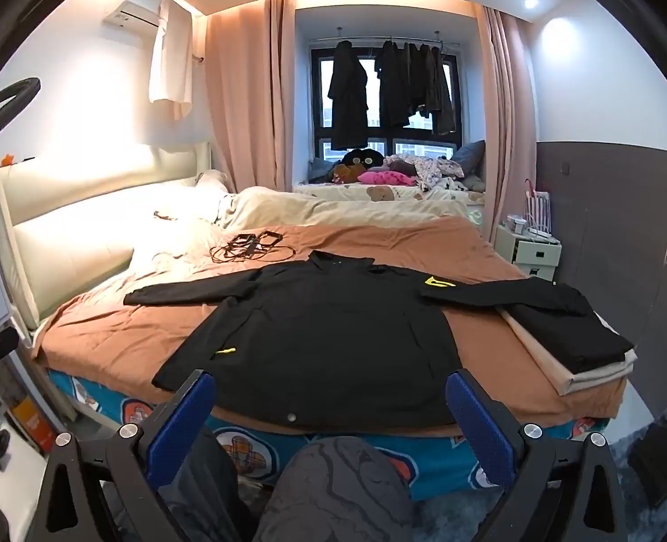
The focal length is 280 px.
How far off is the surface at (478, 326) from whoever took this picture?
The surface at (478, 326) sits about 60.6 centimeters away.
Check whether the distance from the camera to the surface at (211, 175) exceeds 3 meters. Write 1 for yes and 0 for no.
0
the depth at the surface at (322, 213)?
I'd estimate 156.3 centimeters.
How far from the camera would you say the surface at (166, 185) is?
The camera is 153.7 centimeters from the surface at (166, 185).
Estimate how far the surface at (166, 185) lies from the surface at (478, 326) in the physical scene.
Estimated: 188.6 centimeters.
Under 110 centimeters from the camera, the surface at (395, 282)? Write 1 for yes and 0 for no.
1
